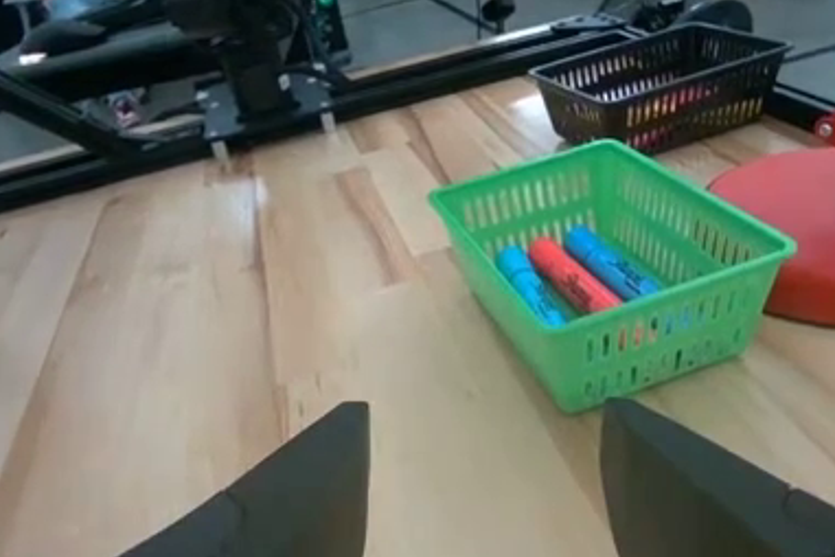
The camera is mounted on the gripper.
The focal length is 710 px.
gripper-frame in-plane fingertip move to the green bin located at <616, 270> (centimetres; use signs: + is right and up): +8.7, -5.2
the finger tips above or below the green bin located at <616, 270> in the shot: below
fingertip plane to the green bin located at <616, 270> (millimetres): 246
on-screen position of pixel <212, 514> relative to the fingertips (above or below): below
